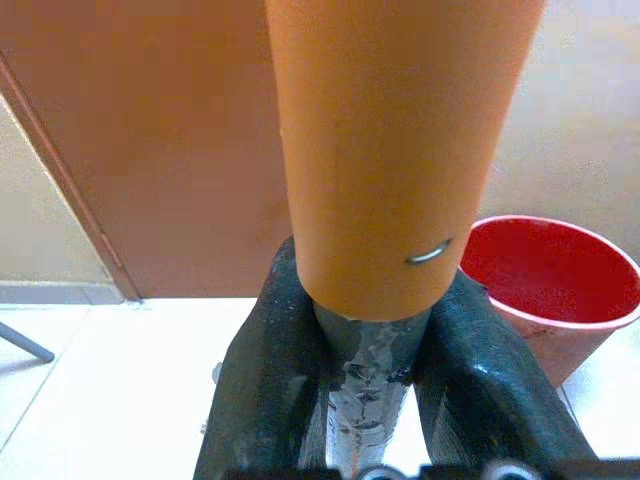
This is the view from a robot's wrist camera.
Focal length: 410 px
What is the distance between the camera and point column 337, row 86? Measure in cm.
Roughly 4.9 cm.
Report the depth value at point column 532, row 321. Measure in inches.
Roughly 23.9 in.
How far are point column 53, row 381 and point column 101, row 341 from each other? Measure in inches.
Roughly 4.8 in.
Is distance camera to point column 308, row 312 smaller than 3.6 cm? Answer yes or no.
No.
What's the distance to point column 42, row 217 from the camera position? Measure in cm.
Roughly 90.2 cm.
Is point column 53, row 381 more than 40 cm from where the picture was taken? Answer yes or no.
Yes.
